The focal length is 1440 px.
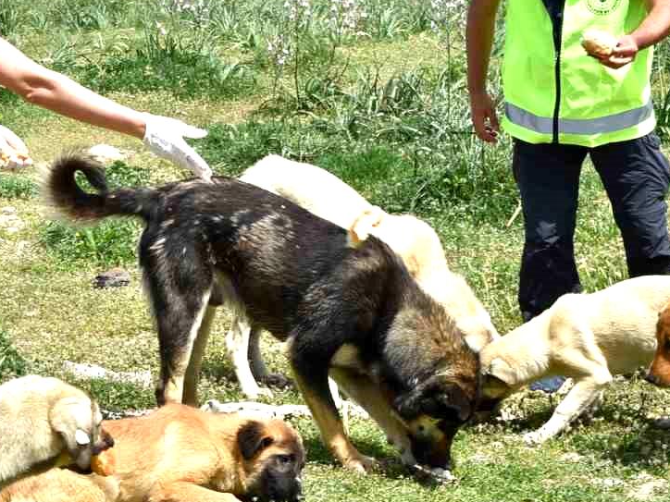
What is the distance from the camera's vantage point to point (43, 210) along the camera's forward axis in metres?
6.89

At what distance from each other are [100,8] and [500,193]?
9287 millimetres

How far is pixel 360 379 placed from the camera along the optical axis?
646 cm

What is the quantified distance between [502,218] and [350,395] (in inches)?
151

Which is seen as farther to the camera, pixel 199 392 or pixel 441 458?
pixel 199 392

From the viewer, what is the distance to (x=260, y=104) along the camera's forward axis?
46.5 feet

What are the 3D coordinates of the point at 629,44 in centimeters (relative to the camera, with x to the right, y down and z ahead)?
(132, -93, 657)

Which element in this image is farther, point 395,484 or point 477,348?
point 477,348

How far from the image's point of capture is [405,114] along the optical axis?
12703 millimetres

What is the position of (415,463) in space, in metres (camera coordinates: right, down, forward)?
(0.34, 0.91, 6.20)

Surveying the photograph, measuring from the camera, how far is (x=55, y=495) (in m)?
5.24

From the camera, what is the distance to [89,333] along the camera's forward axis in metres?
8.36

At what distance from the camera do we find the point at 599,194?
10.7m

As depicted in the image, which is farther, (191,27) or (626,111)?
(191,27)

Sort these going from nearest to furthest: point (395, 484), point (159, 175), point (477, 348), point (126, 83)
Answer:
point (395, 484) < point (477, 348) < point (159, 175) < point (126, 83)

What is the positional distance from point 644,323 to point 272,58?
351 inches

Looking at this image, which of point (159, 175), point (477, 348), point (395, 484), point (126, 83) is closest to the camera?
point (395, 484)

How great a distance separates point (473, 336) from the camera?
7269 mm

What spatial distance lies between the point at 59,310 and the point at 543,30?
3.56 m

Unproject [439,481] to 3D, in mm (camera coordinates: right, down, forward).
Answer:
(431, 959, 6046)

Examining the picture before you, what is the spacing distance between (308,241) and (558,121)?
4.64 ft

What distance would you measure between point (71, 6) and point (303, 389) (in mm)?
13091

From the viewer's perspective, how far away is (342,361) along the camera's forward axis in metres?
6.37
